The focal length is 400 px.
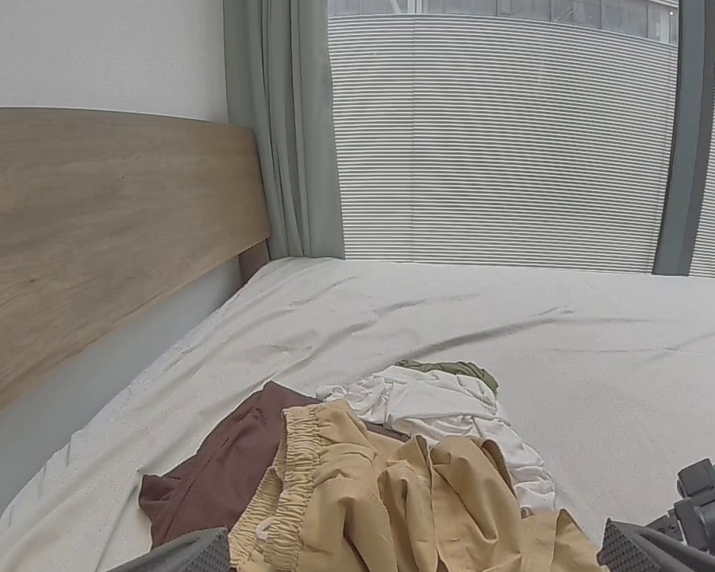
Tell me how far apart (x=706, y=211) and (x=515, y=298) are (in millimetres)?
1032

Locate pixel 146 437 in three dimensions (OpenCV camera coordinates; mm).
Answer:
(-305, 206, 517)

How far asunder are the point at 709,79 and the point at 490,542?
1.74 meters

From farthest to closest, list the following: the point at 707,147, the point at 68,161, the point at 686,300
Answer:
the point at 707,147, the point at 686,300, the point at 68,161

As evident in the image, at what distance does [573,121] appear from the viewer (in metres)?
1.34

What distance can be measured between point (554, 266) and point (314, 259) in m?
0.94

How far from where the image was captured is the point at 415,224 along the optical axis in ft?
5.00

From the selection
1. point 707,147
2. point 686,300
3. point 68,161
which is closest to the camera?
point 68,161

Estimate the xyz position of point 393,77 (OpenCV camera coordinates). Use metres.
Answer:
(0.118, -0.766, 1.397)

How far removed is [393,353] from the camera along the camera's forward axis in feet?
2.50

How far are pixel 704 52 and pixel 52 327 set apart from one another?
79.68 inches

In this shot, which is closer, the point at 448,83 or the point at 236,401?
the point at 236,401

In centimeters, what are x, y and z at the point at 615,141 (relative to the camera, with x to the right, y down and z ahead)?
(97.7, -58.5, 133.3)

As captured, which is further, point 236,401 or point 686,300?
point 686,300

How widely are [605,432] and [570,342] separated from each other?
0.30m

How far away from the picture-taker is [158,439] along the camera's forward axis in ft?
1.68

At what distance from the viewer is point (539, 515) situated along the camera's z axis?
0.35m

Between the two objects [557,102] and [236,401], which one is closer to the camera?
[236,401]

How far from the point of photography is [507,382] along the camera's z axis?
25.54 inches

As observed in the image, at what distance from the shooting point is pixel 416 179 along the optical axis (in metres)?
1.49

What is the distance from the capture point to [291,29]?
1208 mm

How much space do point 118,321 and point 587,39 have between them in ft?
5.61

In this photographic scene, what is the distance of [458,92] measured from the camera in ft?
4.53
